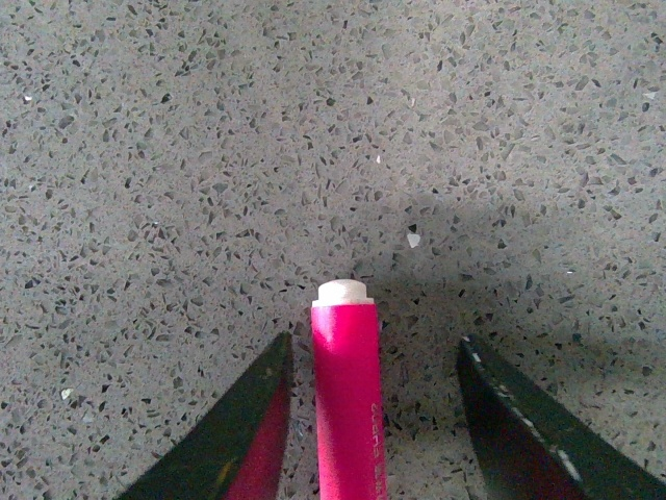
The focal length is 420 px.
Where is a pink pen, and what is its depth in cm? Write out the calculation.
Position in the image: (346, 327)
Opposite edges: (316, 391), (380, 388)
Span in the image = √((380 − 316)² + (391 − 388)²) = 64 px
Actual span ≈ 1.5 cm
Distance = focal length × actual span / span in the image = 420 × 1.5 / 64 = 9.8 cm
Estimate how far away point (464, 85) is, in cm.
11.3
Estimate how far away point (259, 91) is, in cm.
11.9
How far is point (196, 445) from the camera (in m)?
0.064
